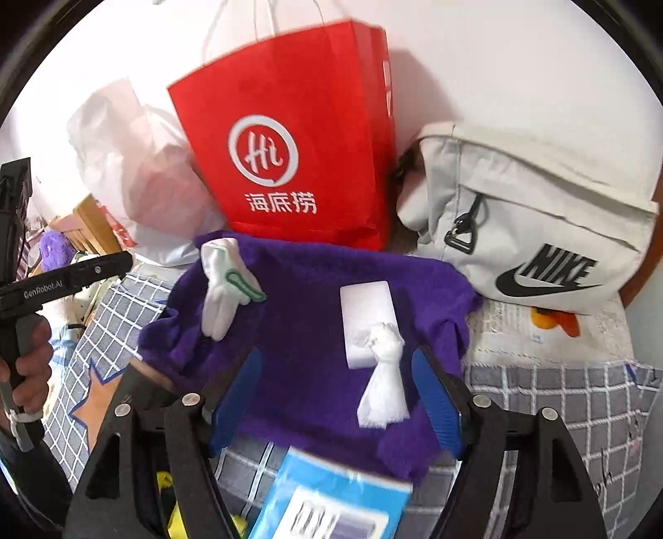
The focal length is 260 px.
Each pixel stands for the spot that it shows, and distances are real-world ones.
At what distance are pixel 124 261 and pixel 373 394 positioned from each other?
23.6 cm

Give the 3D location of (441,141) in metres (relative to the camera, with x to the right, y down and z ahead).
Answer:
(0.095, -0.128, 0.191)

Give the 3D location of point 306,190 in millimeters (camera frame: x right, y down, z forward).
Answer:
(-32, -96, 254)

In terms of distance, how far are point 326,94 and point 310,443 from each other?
0.28m

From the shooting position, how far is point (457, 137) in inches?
7.02

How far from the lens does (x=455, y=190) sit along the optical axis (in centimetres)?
21.6

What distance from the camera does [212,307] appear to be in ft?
0.88

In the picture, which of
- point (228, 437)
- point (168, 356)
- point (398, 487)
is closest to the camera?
point (228, 437)

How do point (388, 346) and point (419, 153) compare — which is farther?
point (419, 153)

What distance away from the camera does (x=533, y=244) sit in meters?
0.18

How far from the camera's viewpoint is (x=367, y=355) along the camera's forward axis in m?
0.21

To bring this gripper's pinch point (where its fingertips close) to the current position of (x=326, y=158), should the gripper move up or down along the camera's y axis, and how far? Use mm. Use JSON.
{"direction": "up", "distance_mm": 153}

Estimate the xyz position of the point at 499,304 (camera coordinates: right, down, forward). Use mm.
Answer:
(188, 25, 253)

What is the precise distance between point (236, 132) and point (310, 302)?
0.21m

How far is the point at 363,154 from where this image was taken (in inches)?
8.21

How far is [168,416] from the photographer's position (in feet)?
0.20

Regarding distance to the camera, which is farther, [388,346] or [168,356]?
[168,356]

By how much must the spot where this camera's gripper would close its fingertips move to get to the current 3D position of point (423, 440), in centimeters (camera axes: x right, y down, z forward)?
(6.1, 7.8, 2.3)

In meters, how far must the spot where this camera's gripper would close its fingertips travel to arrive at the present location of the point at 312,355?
0.13

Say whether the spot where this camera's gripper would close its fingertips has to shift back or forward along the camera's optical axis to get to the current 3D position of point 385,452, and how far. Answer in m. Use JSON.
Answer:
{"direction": "forward", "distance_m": 0.026}

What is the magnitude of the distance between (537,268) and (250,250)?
1.147 ft

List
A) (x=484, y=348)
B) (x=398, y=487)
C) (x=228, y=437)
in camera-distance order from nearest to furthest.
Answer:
(x=228, y=437) < (x=398, y=487) < (x=484, y=348)

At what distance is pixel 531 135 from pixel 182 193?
1.583ft

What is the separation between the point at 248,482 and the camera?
0.561ft

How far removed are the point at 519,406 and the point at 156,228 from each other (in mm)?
487

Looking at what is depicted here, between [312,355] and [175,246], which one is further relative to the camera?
[175,246]

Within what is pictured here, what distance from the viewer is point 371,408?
191 millimetres
